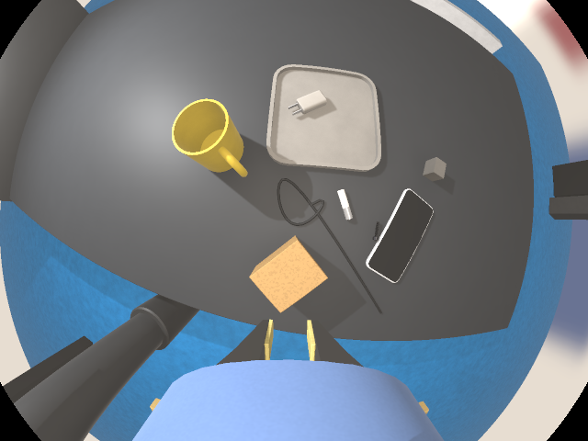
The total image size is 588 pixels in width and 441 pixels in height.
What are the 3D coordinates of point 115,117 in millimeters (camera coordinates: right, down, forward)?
(-370, -214, 281)

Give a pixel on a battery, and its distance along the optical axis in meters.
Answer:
(344,204), 0.291 meters

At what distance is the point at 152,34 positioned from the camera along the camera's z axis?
0.915 feet

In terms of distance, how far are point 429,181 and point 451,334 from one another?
33.7cm

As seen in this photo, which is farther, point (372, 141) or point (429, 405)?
point (429, 405)

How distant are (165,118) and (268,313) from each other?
0.37 m

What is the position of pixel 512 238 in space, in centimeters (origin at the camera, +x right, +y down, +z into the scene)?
(55.9, 4.6, 32.3)

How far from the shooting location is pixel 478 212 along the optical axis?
1.032ft

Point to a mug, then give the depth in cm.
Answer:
(204, 132), 27.3 cm

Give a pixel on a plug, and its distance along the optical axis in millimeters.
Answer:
(310, 102), 278 millimeters

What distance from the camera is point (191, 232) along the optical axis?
29.3cm

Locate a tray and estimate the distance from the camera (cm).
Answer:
[327, 126], 29.6 cm

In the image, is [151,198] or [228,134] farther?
[151,198]

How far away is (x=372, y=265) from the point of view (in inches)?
11.67

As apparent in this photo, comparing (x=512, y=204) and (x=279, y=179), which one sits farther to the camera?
(x=512, y=204)

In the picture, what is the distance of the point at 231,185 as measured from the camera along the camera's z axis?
0.966ft

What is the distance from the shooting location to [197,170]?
292 mm

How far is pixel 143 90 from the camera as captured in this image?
0.28 metres

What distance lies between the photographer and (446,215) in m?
0.31

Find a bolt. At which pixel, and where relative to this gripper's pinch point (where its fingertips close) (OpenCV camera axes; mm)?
[376,231], offset (126, -51, 178)

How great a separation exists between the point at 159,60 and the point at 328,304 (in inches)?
22.82

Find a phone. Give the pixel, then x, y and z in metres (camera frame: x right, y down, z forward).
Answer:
(400, 236), at (0.166, 0.025, 0.298)

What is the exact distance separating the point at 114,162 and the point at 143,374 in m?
1.51
